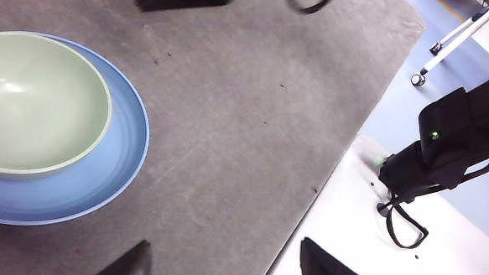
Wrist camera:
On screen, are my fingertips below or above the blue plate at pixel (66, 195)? The fingertips appear below the blue plate at pixel (66, 195) in the picture.
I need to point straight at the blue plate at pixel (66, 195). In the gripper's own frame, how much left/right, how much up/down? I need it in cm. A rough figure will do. It's 13 cm left and 6 cm down.
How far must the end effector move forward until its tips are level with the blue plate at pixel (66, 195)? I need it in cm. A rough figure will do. Something like 17 cm.
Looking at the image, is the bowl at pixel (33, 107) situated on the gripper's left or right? left
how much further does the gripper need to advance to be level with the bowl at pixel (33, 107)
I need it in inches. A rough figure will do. The bowl at pixel (33, 107): 9 in.
